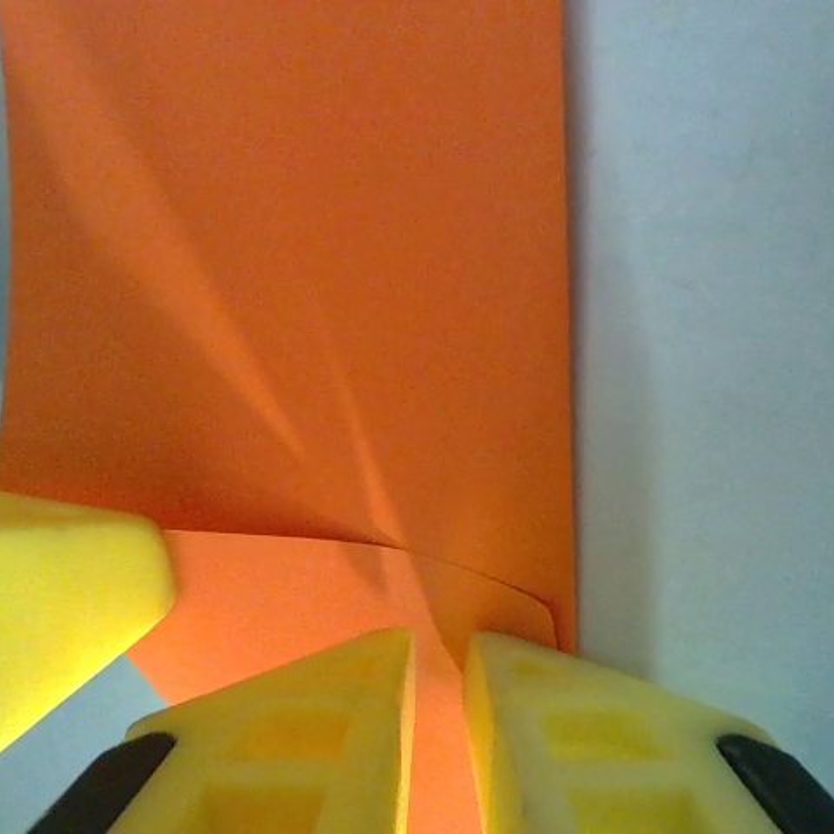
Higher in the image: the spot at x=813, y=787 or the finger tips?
the finger tips

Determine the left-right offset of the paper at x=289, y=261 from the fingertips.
left: 0.8 in

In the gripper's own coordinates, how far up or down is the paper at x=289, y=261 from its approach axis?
up: 2.0 in

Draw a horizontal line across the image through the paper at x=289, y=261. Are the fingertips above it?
no

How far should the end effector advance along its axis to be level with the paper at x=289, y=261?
around 0.8 in

